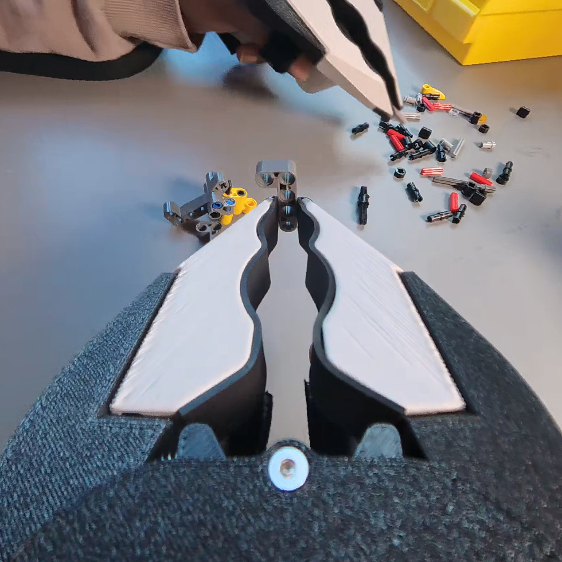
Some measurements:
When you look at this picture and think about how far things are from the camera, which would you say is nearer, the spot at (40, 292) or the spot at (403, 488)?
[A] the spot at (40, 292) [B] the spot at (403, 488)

B

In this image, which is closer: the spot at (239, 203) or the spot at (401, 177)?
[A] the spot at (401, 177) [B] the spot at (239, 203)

B

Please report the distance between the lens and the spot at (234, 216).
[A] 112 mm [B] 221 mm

B

